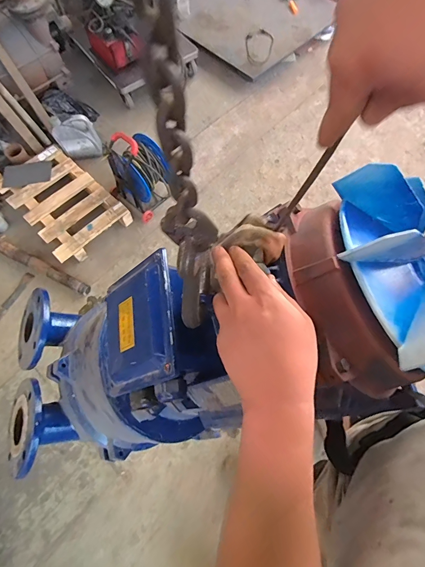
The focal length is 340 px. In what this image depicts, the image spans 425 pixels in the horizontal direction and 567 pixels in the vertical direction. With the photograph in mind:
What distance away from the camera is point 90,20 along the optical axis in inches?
67.65

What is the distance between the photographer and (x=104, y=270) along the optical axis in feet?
5.664

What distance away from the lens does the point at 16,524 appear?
1521 millimetres

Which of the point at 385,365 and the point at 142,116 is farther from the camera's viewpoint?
the point at 142,116

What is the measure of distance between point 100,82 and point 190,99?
0.578 meters

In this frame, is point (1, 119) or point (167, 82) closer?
point (1, 119)

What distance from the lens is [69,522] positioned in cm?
140.7

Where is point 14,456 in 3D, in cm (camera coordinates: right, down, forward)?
(-38.3, 33.2, 65.9)

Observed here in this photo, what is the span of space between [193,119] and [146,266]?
1884 mm

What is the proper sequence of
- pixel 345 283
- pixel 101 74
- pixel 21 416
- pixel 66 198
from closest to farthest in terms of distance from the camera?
pixel 345 283
pixel 21 416
pixel 66 198
pixel 101 74

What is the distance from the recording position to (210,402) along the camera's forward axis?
1.675ft

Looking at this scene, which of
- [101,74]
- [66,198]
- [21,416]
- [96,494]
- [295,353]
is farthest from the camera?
[101,74]

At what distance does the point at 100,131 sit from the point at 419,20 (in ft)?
7.419

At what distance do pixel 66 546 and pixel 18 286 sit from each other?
1160 mm

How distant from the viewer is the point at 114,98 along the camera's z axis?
2030mm

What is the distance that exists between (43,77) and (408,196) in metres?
2.156

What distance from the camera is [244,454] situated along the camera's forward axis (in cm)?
32.3

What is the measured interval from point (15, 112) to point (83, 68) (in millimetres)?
518

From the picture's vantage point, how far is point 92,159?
1912 mm

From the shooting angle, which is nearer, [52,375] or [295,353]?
[295,353]

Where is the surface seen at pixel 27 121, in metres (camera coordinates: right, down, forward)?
(-1.074, -0.942, 1.845)

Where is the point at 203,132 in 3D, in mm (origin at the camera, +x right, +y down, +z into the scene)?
(-54, -933, 2009)

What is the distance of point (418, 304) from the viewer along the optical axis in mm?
377
